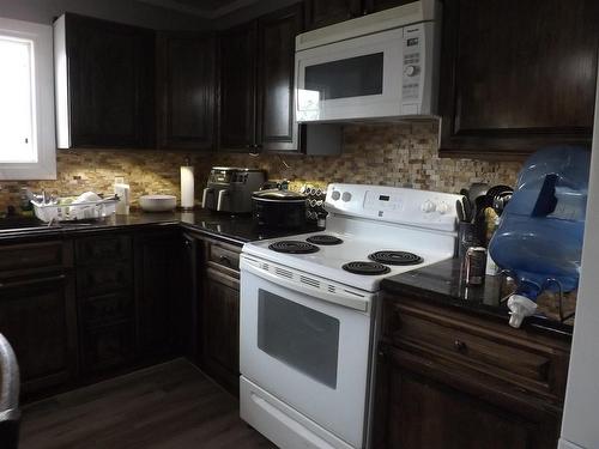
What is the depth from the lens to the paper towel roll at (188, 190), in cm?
326.0
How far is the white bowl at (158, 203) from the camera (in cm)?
310.4
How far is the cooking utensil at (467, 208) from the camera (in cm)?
190.3
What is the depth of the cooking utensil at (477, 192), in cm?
196.3
